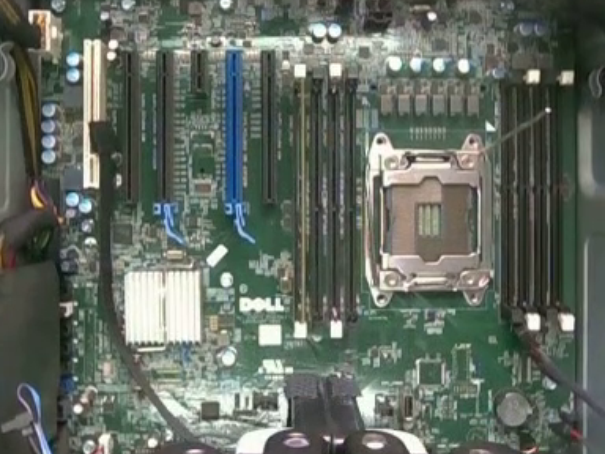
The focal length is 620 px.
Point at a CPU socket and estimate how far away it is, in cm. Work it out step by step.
Position in the image: (427, 218)
Endpoints: (428, 150), (428, 290)
Apparent span = 290 − 150 = 140 px
True span ≈ 8.3 cm
Distance from the camera = focal length × true span ÷ apparent span = 620 × 8.3 ÷ 140 = 36.8 cm
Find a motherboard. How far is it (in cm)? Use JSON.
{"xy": [347, 158], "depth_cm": 37.0}
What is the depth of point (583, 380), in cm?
36.8
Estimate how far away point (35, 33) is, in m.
0.32
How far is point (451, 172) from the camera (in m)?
0.37
